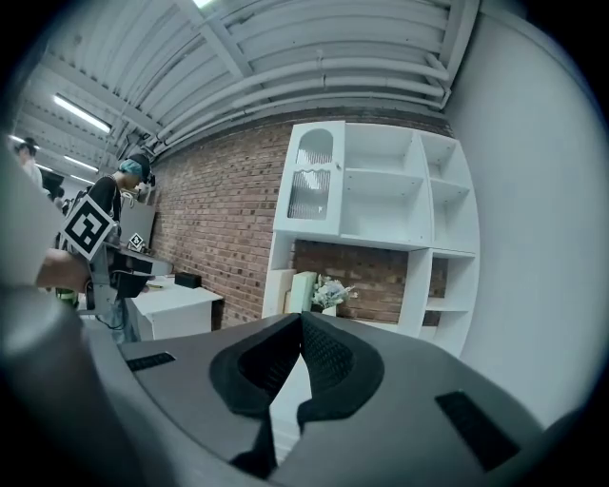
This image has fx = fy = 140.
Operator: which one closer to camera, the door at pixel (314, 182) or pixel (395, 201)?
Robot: The door at pixel (314, 182)
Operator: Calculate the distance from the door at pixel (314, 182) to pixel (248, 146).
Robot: 40.4in
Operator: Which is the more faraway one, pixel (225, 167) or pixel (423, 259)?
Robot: Pixel (225, 167)
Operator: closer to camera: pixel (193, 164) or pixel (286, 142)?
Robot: Pixel (286, 142)
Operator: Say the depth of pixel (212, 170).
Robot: 50.4in
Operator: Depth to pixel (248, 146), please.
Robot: 47.3in
